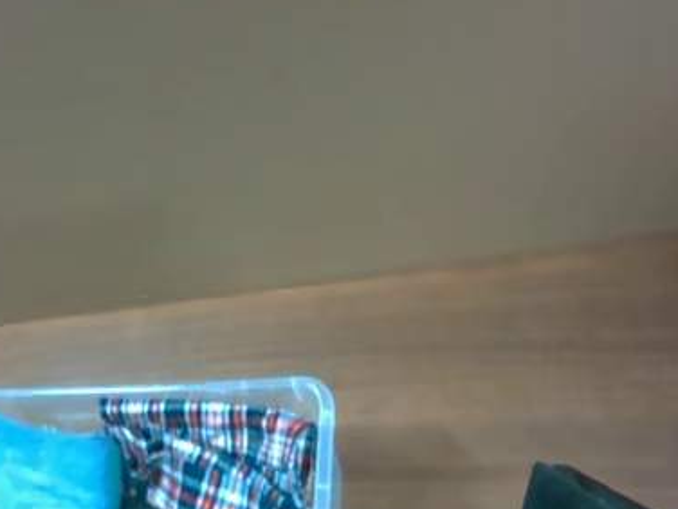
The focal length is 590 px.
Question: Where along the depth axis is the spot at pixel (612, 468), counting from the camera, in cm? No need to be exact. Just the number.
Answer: 51

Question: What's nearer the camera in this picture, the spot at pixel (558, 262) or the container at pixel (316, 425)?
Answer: container at pixel (316, 425)

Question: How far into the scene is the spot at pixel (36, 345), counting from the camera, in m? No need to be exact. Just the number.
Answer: 0.72

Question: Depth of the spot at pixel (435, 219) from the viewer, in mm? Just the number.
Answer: 610

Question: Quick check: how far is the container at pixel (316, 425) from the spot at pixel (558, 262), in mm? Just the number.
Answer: 336

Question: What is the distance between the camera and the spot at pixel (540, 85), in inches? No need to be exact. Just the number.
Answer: 19

